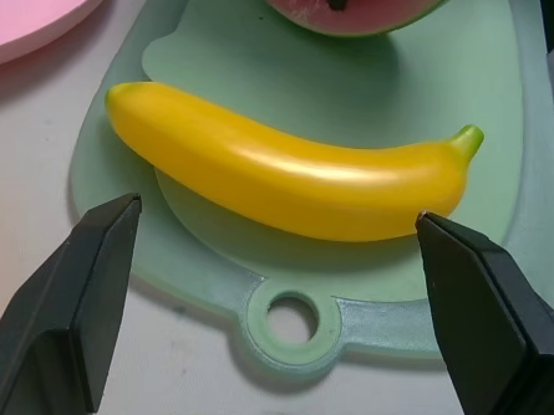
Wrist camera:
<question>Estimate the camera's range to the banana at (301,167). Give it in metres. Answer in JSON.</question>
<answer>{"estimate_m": 0.188}</answer>
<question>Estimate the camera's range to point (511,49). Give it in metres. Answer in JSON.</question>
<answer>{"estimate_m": 0.285}</answer>
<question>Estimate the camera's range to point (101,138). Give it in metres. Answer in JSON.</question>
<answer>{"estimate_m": 0.219}</answer>
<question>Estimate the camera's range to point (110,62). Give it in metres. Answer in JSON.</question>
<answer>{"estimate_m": 0.245}</answer>
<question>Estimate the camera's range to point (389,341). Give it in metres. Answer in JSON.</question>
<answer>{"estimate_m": 0.189}</answer>
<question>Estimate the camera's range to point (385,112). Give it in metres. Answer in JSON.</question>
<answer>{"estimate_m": 0.250}</answer>
